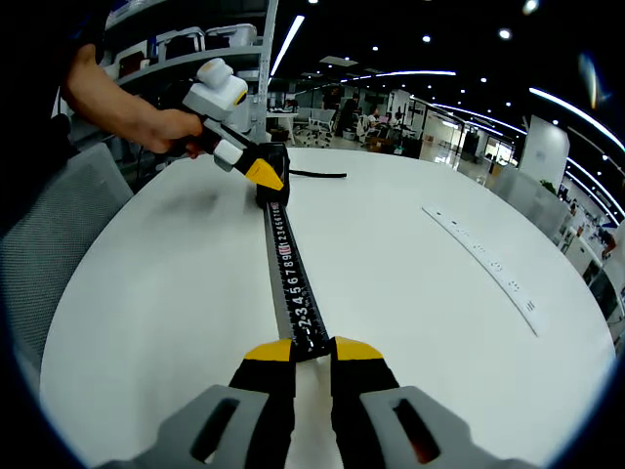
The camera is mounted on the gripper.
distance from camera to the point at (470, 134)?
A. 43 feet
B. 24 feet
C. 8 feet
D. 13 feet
D
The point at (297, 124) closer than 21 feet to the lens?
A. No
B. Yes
B
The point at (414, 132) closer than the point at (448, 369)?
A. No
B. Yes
A
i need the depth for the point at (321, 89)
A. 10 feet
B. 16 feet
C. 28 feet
B
